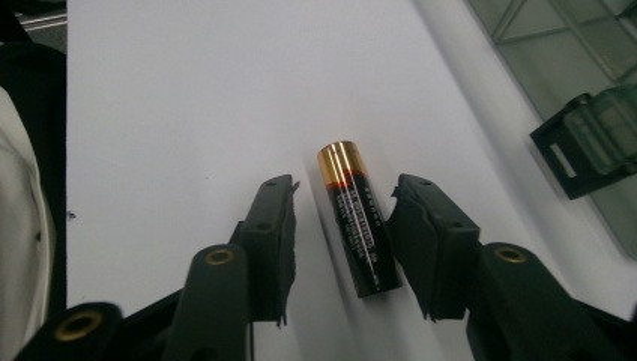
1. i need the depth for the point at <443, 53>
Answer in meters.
About 0.141 meters from the camera.
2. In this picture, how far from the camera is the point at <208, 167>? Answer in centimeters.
That's 12.0 centimeters.
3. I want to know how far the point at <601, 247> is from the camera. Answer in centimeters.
I'd estimate 11.0 centimeters.
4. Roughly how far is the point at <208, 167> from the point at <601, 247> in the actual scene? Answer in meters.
About 0.140 meters.
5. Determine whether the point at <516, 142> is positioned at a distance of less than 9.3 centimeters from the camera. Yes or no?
no
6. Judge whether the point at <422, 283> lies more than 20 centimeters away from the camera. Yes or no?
no
